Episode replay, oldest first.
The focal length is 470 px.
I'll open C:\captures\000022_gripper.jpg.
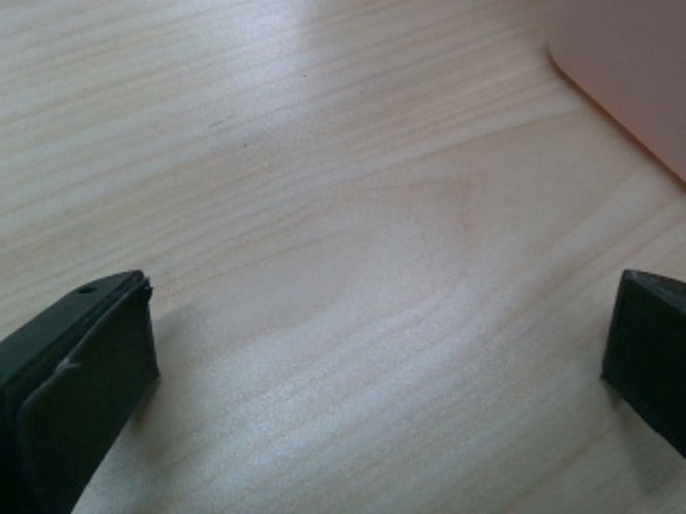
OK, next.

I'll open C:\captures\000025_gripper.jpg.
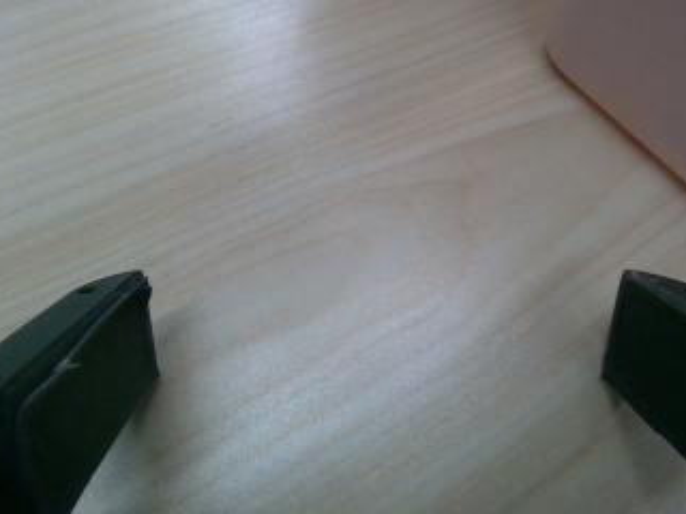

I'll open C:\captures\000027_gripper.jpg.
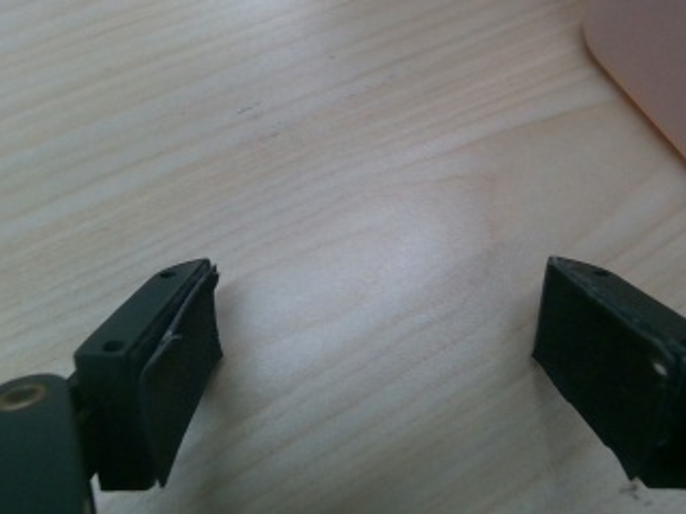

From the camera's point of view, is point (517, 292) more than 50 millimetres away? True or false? True.
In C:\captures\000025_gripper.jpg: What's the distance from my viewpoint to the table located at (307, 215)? Roughly 115 millimetres.
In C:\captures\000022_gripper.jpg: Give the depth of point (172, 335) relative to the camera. Roughly 100 millimetres.
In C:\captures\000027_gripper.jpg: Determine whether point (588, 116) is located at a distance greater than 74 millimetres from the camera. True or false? True.
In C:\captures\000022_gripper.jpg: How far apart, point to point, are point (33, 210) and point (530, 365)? Roughly 122 millimetres.
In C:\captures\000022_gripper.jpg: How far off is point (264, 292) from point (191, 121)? Roughly 56 millimetres.
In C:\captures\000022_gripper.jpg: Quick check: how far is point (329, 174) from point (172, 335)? Roughly 55 millimetres.
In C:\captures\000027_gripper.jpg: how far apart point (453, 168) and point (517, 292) Roughly 36 millimetres.
